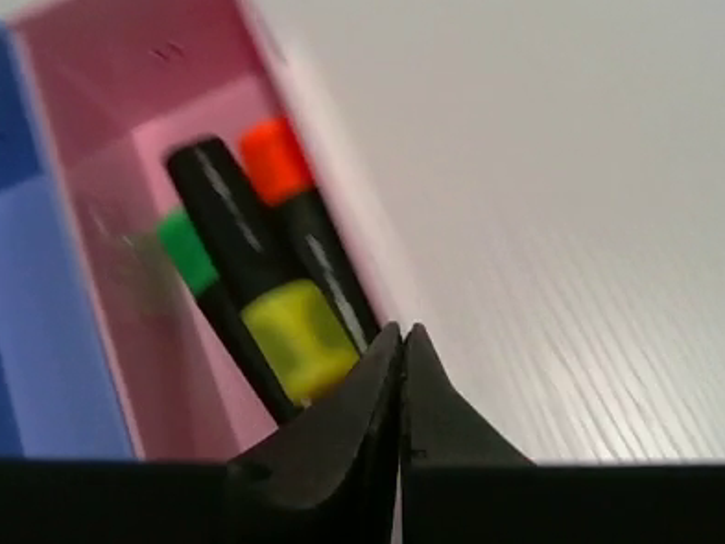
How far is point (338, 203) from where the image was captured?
0.251m

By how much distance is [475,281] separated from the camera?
0.261m

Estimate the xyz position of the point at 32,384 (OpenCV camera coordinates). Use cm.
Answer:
(-12.2, 4.2, 28.2)

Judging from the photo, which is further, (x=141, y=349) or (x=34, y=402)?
(x=34, y=402)

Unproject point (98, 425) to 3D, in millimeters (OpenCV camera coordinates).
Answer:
(-95, 55, 272)

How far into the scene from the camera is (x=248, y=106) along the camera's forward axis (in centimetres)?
29.7

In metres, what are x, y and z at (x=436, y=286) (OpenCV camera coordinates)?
(0.027, 0.005, 0.264)

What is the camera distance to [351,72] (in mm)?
297

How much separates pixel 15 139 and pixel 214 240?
0.320ft

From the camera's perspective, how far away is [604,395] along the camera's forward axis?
240mm

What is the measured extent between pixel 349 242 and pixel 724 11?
6.86 inches

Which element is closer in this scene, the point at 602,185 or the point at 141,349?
the point at 141,349

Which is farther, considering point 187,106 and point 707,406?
point 187,106

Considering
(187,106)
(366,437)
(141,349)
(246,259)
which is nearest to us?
(366,437)

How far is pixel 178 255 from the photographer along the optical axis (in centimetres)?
26.9

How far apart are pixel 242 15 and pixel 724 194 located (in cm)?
18.9

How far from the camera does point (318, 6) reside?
12.20 inches

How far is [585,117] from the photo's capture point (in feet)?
0.884

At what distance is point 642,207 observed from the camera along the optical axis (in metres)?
0.255

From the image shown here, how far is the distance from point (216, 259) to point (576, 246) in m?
0.127

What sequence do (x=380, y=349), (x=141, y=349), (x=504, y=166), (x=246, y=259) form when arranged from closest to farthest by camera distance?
(x=380, y=349)
(x=141, y=349)
(x=246, y=259)
(x=504, y=166)

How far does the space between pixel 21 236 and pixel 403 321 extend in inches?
6.28

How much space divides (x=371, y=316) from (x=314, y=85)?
4.27 inches
